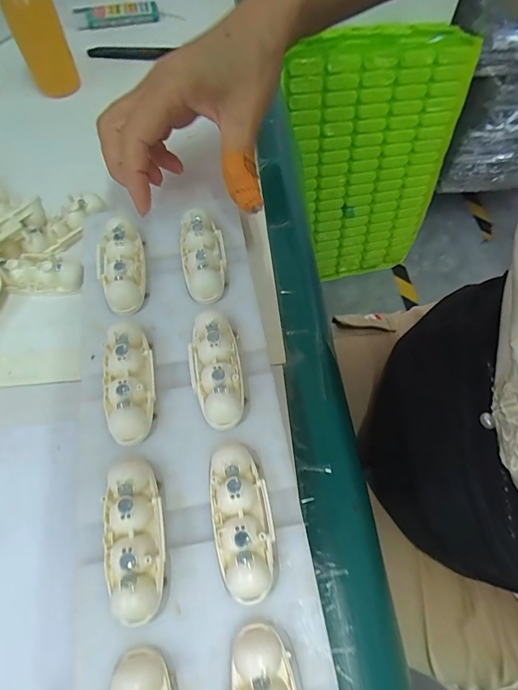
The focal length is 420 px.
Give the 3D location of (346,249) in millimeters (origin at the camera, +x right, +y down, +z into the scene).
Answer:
(253, -278, 1208)

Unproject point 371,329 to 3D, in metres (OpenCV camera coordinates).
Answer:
(0.113, -0.015, 0.418)

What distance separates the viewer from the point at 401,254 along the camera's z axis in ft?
4.262

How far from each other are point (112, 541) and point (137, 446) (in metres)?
0.042

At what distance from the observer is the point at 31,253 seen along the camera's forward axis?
0.872 ft

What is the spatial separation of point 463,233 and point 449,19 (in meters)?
0.702

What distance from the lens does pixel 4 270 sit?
25.7 centimetres

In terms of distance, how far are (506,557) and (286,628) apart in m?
0.155

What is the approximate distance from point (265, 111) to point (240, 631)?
26.8cm

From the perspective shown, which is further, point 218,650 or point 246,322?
point 246,322

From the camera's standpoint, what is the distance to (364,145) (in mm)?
984

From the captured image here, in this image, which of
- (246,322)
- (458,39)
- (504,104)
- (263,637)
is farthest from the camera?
(504,104)

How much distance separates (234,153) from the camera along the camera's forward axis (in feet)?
0.799

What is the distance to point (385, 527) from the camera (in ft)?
1.072

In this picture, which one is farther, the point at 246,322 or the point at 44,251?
the point at 44,251

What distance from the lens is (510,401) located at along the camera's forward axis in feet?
0.727

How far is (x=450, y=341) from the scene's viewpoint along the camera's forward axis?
1.010 ft

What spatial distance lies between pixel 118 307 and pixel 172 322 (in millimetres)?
31

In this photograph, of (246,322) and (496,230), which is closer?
(246,322)

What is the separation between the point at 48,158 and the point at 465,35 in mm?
896

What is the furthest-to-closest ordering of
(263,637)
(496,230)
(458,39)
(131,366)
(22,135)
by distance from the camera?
(496,230) → (458,39) → (22,135) → (131,366) → (263,637)

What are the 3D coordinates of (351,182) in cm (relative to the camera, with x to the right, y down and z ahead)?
(23.5, -41.2, 105.5)

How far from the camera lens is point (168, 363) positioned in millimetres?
224
